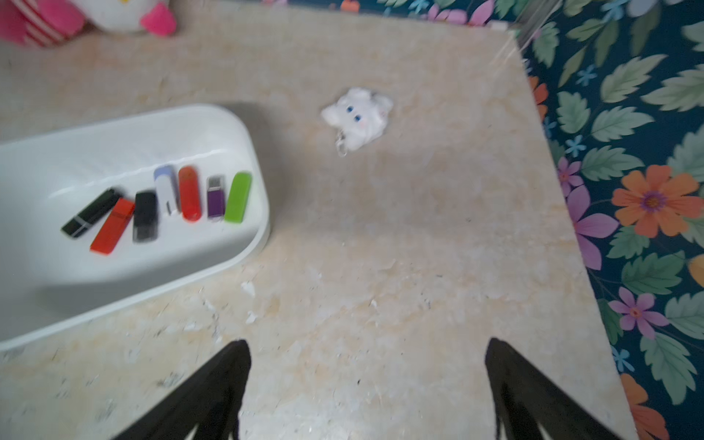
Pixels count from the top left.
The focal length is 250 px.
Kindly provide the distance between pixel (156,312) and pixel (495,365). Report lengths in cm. That's roughly 31.2 centimetres.
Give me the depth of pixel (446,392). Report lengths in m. 0.281 metres, roughly.
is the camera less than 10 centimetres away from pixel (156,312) No
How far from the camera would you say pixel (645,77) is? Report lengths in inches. Approximately 13.1 inches.
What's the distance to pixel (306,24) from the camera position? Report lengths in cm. I'd say 39.2 centimetres.
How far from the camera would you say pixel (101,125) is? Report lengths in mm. Close to 237 millimetres.
